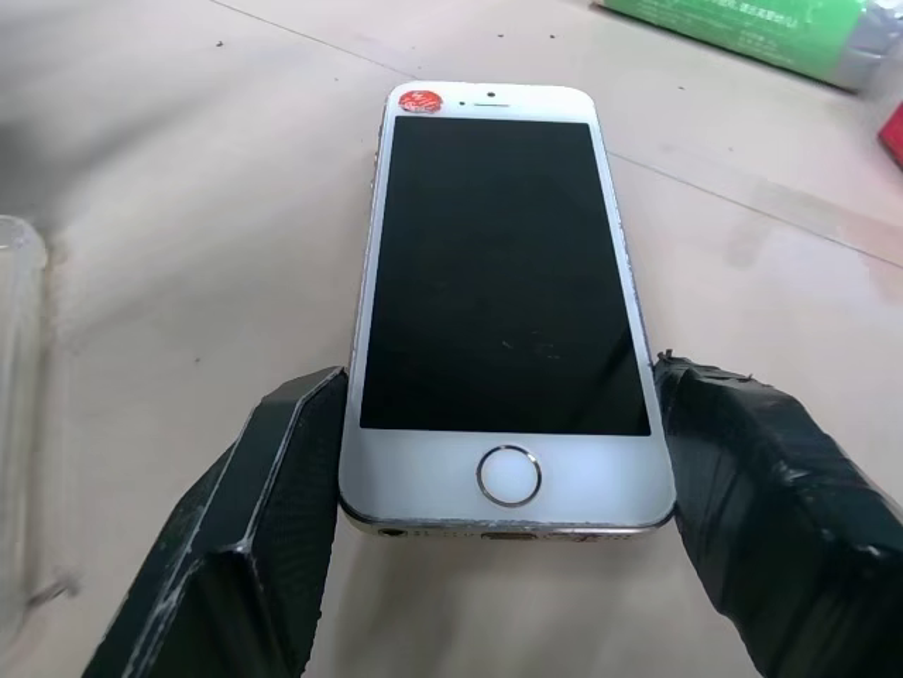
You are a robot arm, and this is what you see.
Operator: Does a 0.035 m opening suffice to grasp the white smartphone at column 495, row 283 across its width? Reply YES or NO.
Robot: NO.
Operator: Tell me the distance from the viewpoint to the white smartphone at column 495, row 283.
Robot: 0.114 m.
